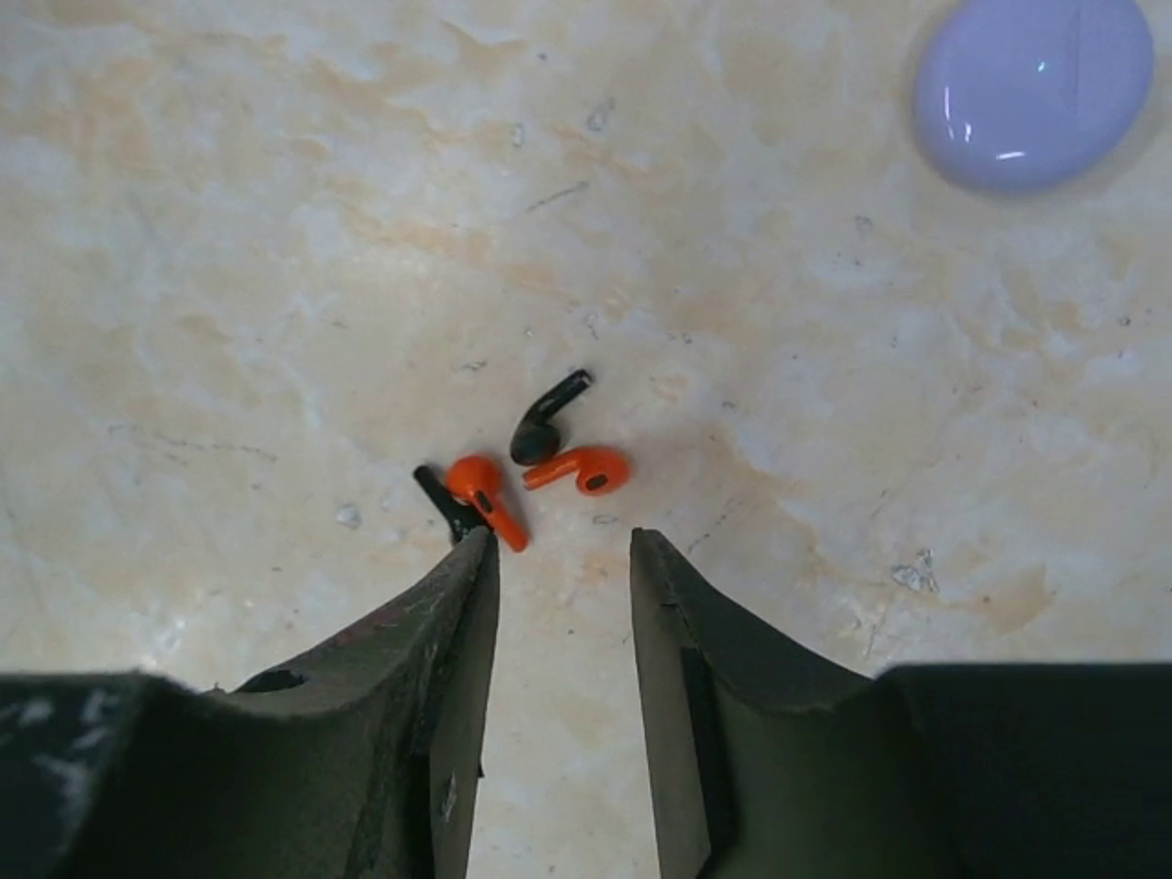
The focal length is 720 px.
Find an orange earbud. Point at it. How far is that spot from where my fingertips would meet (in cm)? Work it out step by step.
Where the fingertips would meet: at (567, 543), depth ≈ 14.9 cm
Orange earbud: at (605, 467), depth ≈ 20.2 cm
Ahead = object depth - fingertip depth = 20.2 - 14.9 = 5.3 cm
Right of the fingertips ≈ 0.9 cm
Down from the fingertips ≈ -1.4 cm
Distance = √(ahead² + right² + down²) = √(5.3² + 0.9² + (-1.4)²) = 5.6 cm
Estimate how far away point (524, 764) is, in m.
0.227
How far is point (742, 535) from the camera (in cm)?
20.5
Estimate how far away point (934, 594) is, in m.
0.194
